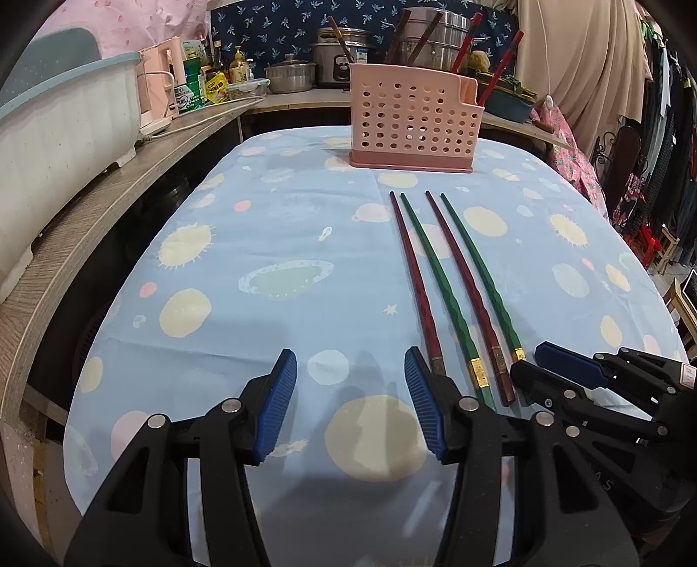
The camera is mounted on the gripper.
For this image, determine the depth of the point at 278,303. (Unit: cm) Use a full sentence.
=> The camera sees the point at 278,303 at a depth of 18.7 centimeters.
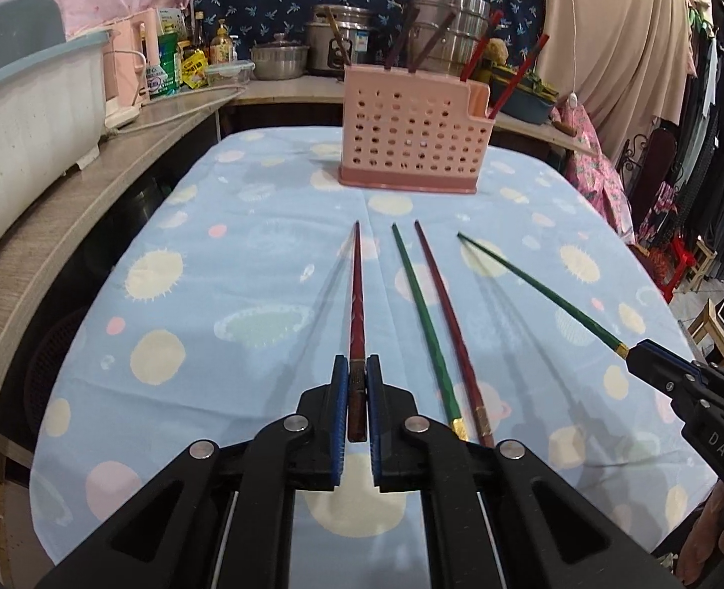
For this image, determine the depth of the point at 430,298. (Unit: cm) Use a full sentence.
=> The camera sees the point at 430,298 at a depth of 24.8 centimeters.
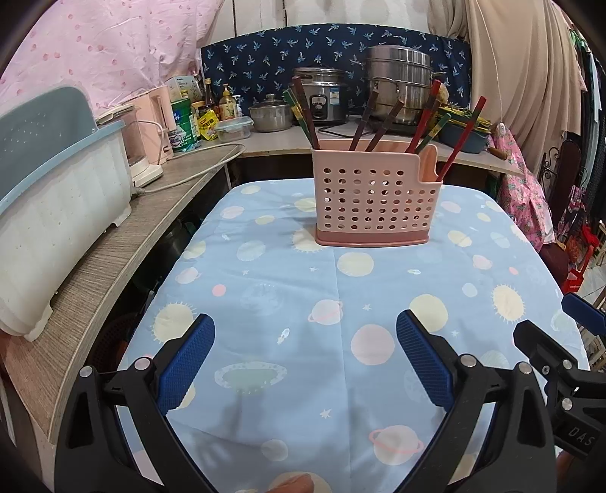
For this image, determine the depth of the point at 148,95. (Unit: cm) Use a full sentence.
=> The camera sees the point at 148,95 at a depth of 46.0 centimeters.
